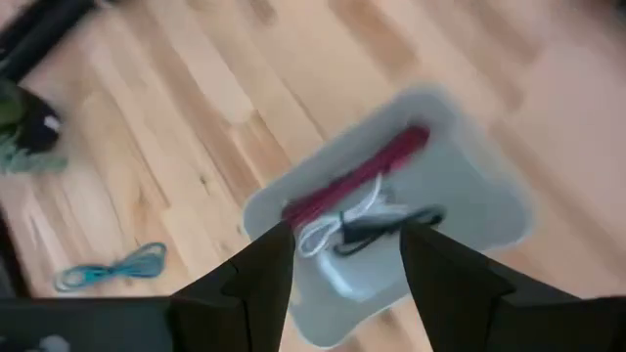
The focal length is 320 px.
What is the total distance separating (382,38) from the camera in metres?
0.34

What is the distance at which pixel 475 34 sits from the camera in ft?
1.04

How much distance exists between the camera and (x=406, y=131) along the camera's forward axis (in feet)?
1.02

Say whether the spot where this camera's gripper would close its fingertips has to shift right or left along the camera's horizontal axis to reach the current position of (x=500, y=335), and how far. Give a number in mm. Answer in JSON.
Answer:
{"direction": "right", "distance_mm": 23}

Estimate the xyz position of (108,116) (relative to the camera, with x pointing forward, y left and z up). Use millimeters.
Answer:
(425, 281, 84)

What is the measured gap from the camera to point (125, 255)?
390mm

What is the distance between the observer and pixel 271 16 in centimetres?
38.0

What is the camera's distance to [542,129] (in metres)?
0.29

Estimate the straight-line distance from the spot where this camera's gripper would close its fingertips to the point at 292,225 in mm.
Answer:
203

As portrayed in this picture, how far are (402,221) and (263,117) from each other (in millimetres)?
192

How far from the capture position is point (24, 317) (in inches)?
1.40

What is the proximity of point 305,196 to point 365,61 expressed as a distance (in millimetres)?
161

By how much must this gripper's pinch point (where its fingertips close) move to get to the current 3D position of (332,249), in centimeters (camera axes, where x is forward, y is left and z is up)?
(21.5, -0.6, -5.3)

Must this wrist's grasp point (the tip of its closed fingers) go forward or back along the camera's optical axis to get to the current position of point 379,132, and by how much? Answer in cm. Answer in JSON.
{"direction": "forward", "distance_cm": 20.2}

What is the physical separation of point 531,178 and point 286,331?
28.2cm

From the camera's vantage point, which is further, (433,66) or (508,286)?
(433,66)

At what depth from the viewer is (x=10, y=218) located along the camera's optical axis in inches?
17.56

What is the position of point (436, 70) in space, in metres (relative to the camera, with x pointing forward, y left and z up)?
(0.323, -0.123, 0.111)

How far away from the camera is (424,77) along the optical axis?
32.5cm

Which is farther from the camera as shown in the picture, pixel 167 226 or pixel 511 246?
pixel 167 226

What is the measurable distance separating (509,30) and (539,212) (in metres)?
0.18

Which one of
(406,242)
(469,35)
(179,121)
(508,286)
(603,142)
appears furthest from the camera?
(179,121)

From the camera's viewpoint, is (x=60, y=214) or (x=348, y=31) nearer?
(x=348, y=31)

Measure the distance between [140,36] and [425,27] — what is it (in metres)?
0.37

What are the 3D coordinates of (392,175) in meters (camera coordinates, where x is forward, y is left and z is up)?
(0.318, -0.077, 0.004)

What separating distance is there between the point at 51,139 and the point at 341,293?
0.43 metres

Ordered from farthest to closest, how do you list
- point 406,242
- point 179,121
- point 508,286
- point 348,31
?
1. point 179,121
2. point 348,31
3. point 406,242
4. point 508,286
